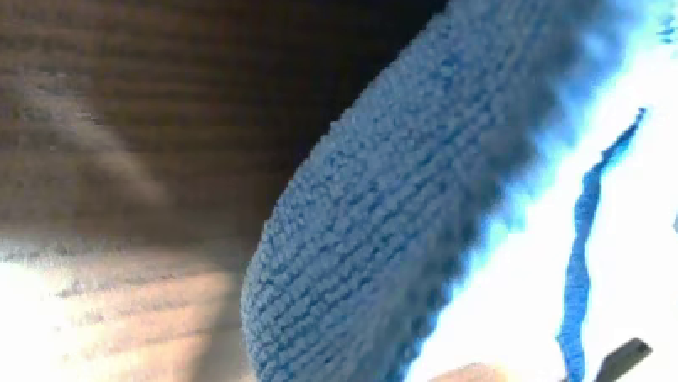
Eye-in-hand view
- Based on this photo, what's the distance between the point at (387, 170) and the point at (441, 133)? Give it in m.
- Best guess: 0.009m.
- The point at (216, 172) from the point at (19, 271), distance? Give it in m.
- Roughly 0.034m.
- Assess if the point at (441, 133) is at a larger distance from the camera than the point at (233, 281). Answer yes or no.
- no
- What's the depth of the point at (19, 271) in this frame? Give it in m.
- It's about 0.077m away.
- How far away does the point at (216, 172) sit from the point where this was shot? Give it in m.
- About 0.091m.
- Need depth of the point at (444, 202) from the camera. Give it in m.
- Looks like 0.073m.
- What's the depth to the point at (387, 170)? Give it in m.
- Somewhere near 0.079m.
